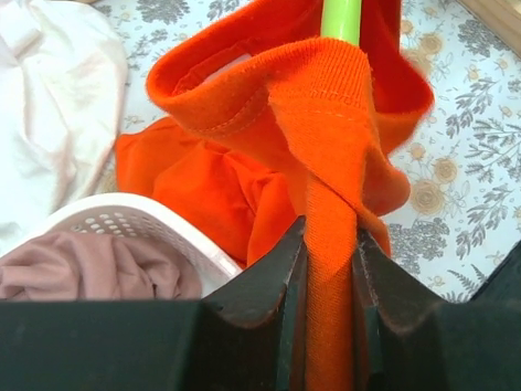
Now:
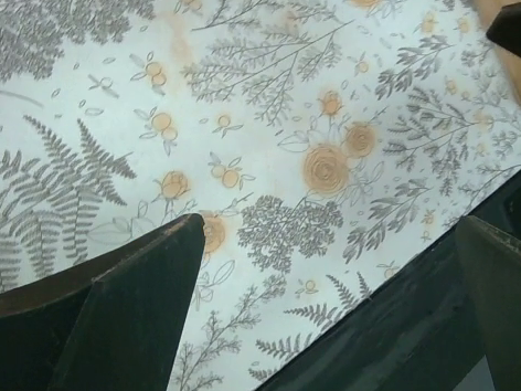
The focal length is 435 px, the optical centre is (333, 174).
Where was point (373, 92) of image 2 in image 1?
[445, 134]
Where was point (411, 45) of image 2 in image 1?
[464, 93]
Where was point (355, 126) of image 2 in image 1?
[439, 161]
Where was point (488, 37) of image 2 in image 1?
moved
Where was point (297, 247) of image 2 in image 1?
[421, 255]
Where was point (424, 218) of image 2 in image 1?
[514, 213]
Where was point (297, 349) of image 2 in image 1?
hidden
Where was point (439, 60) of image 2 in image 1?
[490, 95]
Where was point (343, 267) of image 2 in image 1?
[459, 263]
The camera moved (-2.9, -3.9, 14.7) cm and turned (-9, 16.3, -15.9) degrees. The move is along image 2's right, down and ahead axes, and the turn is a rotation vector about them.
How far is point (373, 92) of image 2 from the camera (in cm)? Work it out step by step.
In image 1: (445, 134)
Lens distortion: small
Without the rotation = (445, 134) rotated by (9, -16.3, 15.9) degrees = (337, 82)
Disparity in x = 337 - 373 = -36 px
Pixels from centre = 337 - 333 = 4 px
Depth = (focal length · move right - pixels from centre · move ahead) / disparity = (435 · (-2.9) - 4 · 14.7) / (-36) = (-1261.5 - 58.8) / (-36) = -1320.3 / (-36) = 36.7 cm
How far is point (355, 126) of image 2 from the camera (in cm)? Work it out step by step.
In image 1: (439, 161)
Lens distortion: small
Without the rotation = (439, 161) rotated by (9, -16.3, 15.9) degrees = (324, 106)
Disparity in x = 324 - 355 = -31 px
Pixels from centre = 324 - 333 = -9 px
Depth = (focal length · move right - pixels from centre · move ahead) / disparity = (435 · (-2.9) - (-9) · 14.7) / (-31) = (-1261.5 - (-132.3)) / (-31) = -1129.2 / (-31) = 36.4 cm
